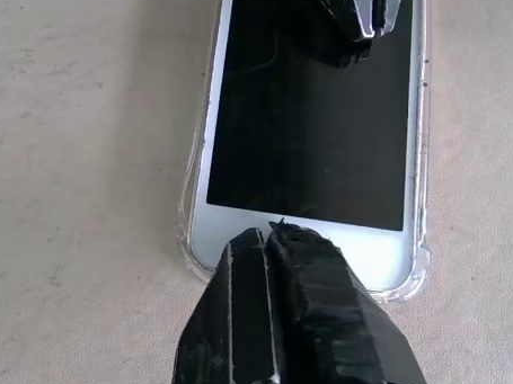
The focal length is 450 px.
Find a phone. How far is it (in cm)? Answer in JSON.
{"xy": [309, 143], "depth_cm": 11.4}
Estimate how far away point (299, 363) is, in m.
0.061
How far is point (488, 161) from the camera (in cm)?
11.8
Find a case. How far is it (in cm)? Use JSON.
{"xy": [416, 278], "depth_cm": 11.2}
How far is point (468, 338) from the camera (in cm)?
11.0
